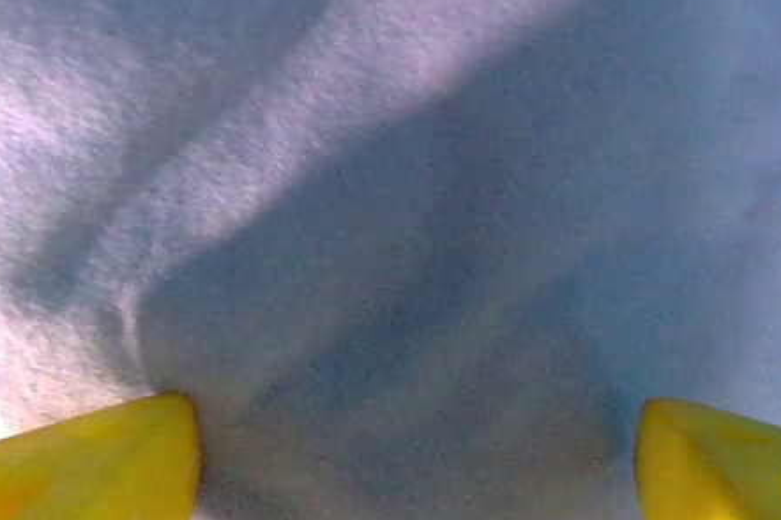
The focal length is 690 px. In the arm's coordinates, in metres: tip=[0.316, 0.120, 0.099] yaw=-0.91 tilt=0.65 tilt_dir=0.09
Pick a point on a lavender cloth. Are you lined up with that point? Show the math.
Lavender cloth: pixel (424, 80)
Spot straight below the gripper: (400, 425)
Offset right in the picture ≈ 0.003 m
Offset up in the picture ≈ 0.050 m
Picture right, in the arm's axes = (cos(yaw), sin(yaw)) = (cos(-0.91), sin(-0.91)) = (0.614, -0.790)
Picture up, in the arm's axes = (-sin(yaw), cos(yaw)) = (0.790, 0.614)
Move = offset right * picture right + offset up * picture up = 0.003 * (0.614, -0.790) + 0.050 * (0.790, 0.614) = (0.041, 0.028) m
Goal = tip + move = (0.316, 0.120) + (0.041, 0.028) = (0.357, 0.148) m
Length of the move = sqrt(0.041^2 + 0.028^2) = 0.050 m
Lined up (within 0.02 m)? 0.050 >= 0.02, so no
